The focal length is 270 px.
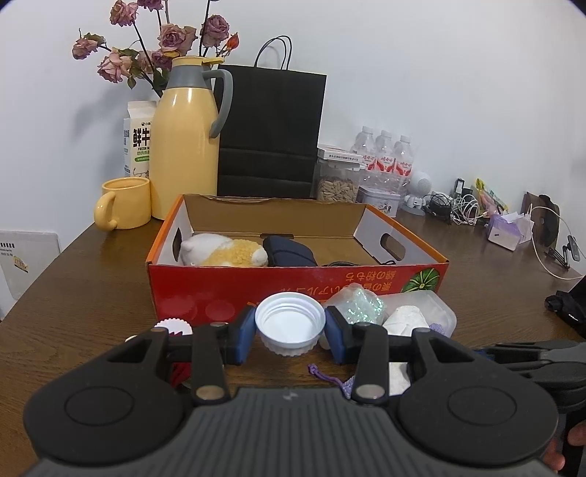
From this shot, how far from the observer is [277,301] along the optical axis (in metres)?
0.155

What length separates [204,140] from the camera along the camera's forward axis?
0.446 meters

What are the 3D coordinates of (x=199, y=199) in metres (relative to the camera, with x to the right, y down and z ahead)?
(-0.146, -0.072, 0.413)

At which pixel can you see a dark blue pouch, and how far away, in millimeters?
(290, 252), 335 millimeters

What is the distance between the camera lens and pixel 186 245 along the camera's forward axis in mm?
307

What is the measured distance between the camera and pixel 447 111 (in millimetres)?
717

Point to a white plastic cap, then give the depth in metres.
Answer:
[290,325], 0.144 metres

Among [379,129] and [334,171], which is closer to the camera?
[334,171]

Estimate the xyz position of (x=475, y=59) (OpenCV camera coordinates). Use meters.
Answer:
(0.655, -0.660, 0.634)

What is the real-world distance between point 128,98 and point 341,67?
593 millimetres

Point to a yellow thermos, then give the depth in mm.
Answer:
(183,146), 431 mm

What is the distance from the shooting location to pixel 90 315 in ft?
0.753

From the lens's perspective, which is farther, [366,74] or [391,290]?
[366,74]

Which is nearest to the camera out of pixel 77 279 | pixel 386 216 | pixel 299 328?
pixel 299 328

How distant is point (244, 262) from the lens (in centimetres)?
27.5

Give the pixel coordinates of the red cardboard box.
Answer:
(293,286)

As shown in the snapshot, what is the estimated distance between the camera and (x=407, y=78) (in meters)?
0.659

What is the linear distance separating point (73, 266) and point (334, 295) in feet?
1.167

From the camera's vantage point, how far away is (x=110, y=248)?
0.360 metres

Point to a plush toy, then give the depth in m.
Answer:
(224, 252), 0.281 m

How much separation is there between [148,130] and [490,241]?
92.7cm

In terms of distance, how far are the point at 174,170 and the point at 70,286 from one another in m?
0.270
